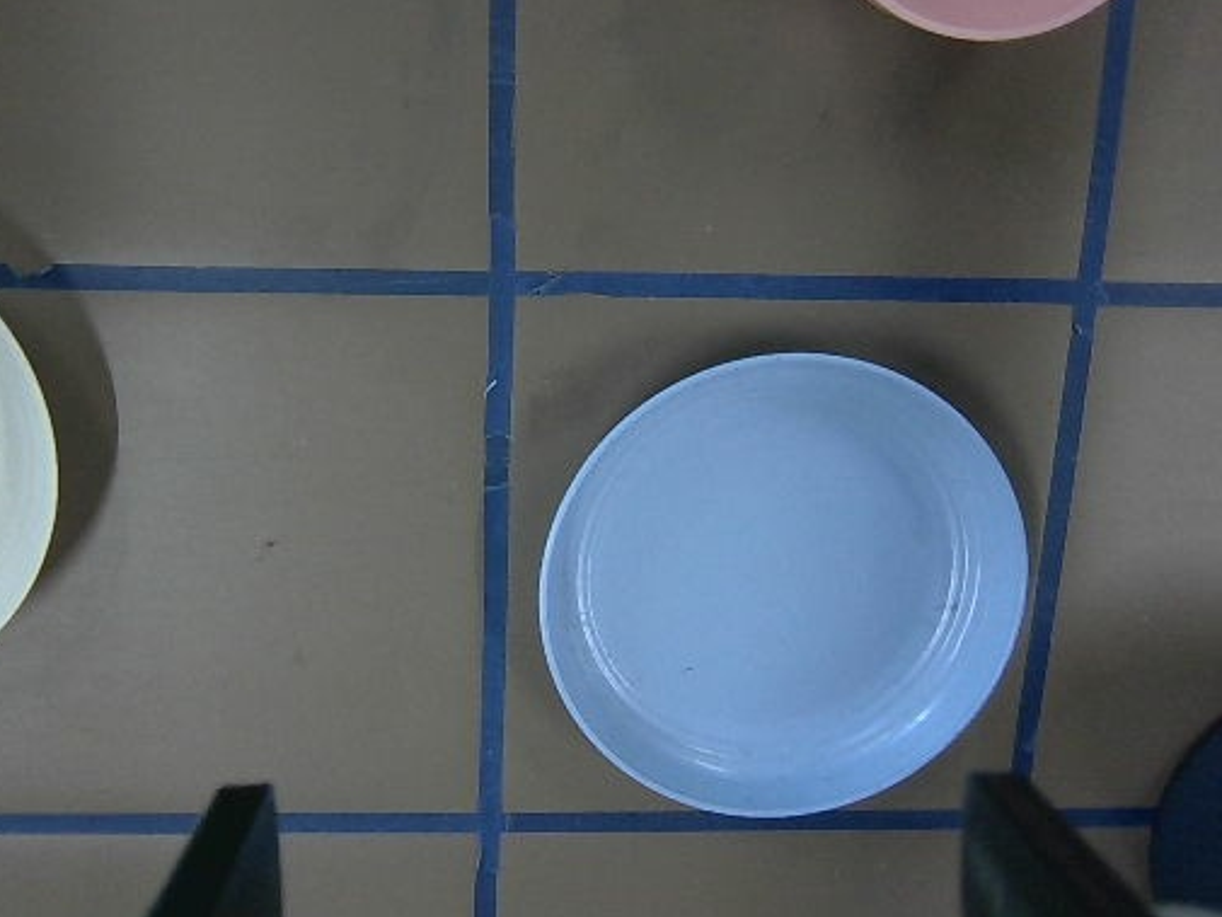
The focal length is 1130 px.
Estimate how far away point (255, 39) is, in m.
0.424
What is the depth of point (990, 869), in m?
0.138
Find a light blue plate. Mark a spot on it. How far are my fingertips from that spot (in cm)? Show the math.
Where the fingertips would meet: at (612, 804), depth ≈ 16.0 cm
Light blue plate: at (785, 584), depth ≈ 47.9 cm
Ahead = object depth - fingertip depth = 47.9 - 16.0 = 31.9 cm
Right of the fingertips ≈ 9.7 cm
Down from the fingertips ≈ 2.1 cm
Distance = √(ahead² + right² + down²) = √(31.9² + 9.7² + 2.1²) = 33.4 cm
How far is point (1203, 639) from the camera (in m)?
0.496
